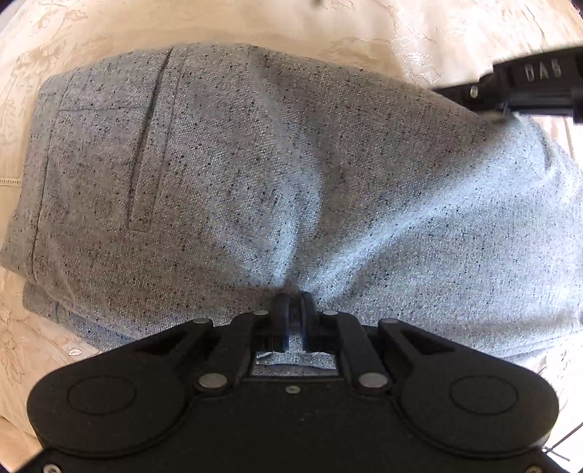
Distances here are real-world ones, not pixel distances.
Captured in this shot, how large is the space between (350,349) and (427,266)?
0.088 m

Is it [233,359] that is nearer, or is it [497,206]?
[233,359]

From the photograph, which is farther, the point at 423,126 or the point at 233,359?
the point at 423,126

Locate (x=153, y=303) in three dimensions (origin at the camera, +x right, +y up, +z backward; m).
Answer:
(-0.076, -0.036, -0.121)

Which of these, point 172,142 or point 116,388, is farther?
point 172,142

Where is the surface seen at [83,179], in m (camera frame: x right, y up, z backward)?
(-0.126, 0.032, -0.115)

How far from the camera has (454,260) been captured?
0.458 feet

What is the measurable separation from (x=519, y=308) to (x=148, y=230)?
9.50 inches

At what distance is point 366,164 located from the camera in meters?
0.132

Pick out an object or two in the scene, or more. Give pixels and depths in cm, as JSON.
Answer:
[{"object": "grey pants", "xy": [292, 175], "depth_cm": 12.8}]

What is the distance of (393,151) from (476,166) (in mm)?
59

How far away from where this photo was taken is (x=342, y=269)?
13.4 cm

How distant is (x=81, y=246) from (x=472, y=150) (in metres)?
0.240

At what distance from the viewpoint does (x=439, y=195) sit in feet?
0.445

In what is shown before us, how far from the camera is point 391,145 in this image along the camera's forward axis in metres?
0.133

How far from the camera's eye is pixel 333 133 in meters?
0.130

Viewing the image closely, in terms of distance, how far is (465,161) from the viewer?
0.135 metres

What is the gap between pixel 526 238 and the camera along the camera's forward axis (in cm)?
14.3
